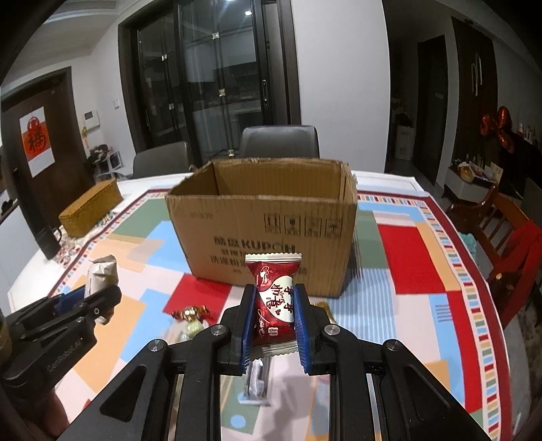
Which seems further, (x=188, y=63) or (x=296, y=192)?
(x=188, y=63)

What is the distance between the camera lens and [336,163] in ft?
0.998

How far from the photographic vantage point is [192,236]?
0.265m

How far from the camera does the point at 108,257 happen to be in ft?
0.470

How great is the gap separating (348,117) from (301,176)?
3.692 feet

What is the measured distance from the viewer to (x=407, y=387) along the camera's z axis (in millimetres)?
40

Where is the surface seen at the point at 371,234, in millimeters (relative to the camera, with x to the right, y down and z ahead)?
(194, 2, 384)

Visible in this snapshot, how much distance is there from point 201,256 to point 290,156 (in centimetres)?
74.5

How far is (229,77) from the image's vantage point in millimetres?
1201

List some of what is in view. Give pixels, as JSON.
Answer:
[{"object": "red-and-white paper poster", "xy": [37, 140]}]

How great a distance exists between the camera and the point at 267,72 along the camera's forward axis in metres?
1.123

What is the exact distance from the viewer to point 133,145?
5.133 ft

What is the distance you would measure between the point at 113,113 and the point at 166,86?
656mm

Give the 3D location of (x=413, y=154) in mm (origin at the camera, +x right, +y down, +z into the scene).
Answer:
(2306, -1312, 2708)

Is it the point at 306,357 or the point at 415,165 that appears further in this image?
the point at 415,165

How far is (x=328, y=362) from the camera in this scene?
0.199 ft

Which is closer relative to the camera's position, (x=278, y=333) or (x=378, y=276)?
(x=278, y=333)

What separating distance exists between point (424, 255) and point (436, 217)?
0.177m
